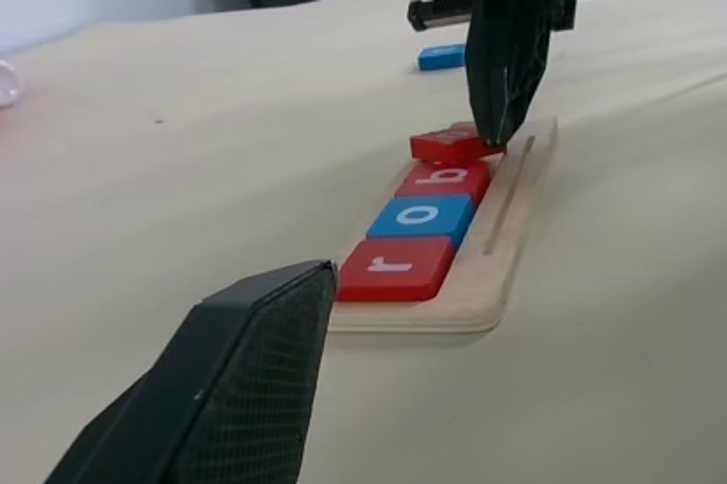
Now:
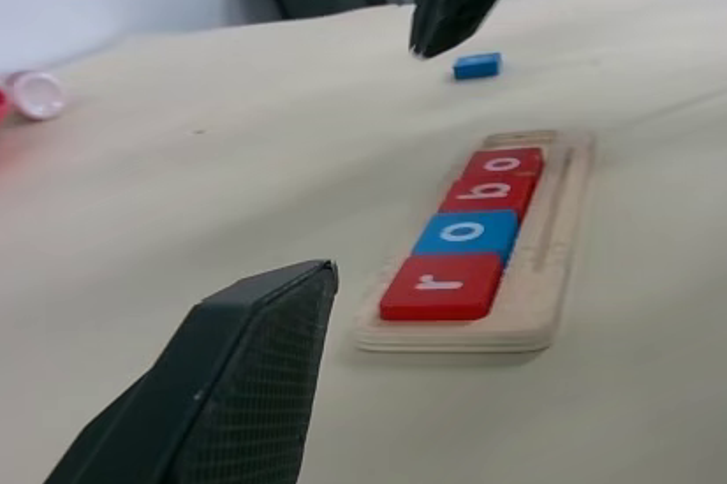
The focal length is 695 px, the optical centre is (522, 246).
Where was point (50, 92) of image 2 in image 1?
[6, 80]
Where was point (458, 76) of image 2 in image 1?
[423, 67]
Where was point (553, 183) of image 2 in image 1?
[511, 170]
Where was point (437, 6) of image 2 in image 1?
moved
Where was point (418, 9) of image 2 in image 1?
moved
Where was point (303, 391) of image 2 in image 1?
on the gripper
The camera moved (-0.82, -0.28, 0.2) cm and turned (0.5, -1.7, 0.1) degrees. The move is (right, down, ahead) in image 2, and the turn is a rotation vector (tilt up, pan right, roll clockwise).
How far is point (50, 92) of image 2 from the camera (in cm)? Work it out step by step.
Match in image 1: (6, 80)
Lens distortion: too large to triangulate
Depth by eye ≈ 52.0 cm
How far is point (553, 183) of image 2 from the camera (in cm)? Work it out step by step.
Match in image 1: (511, 170)
Lens distortion: small
Without the rotation = (511, 170) rotated by (-0.5, 1.7, -0.1) degrees = (531, 176)
Disparity in x = 531 - 553 = -22 px
Pixels from centre = 531 - 522 = 9 px
Depth = (focal length · move right - pixels from centre · move ahead) / disparity = (695 · (-0.82) - 9 · 0.2) / (-22) = (-569.9 - 1.8) / (-22) = -571.7 / (-22) = 26.0 cm
